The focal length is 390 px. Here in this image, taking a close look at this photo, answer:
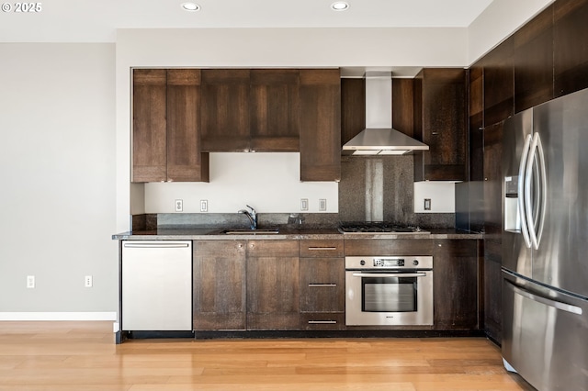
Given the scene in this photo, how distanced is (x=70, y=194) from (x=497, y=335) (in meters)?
4.15

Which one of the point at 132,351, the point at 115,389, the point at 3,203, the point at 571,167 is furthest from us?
the point at 3,203

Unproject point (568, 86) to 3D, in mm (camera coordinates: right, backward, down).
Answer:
(1566, -2201, -622)

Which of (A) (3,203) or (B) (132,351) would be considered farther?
(A) (3,203)

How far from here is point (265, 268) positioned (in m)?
3.35

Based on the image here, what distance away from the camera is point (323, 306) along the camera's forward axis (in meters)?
3.35

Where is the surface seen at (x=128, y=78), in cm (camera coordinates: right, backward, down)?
(-155, -359, -109)

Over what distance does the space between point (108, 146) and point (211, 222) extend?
4.27 ft

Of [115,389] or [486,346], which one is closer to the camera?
[115,389]

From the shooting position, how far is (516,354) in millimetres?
2492

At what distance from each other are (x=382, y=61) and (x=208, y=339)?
296 centimetres

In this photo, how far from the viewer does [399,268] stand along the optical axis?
11.0ft

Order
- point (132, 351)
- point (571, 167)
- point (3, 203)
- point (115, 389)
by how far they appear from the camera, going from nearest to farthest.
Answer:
point (571, 167) → point (115, 389) → point (132, 351) → point (3, 203)

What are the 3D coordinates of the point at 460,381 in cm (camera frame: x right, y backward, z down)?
(113, -261, 126)

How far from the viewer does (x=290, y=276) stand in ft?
11.0

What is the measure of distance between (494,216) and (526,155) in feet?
2.99

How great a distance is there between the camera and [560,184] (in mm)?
2037

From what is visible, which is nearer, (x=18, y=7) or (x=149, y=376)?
(x=149, y=376)

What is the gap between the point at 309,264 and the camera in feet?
11.0

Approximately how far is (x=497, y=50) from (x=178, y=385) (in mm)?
3454

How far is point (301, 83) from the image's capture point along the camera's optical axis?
3.61m

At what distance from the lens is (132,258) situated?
10.9ft

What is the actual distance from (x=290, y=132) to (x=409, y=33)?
1431mm
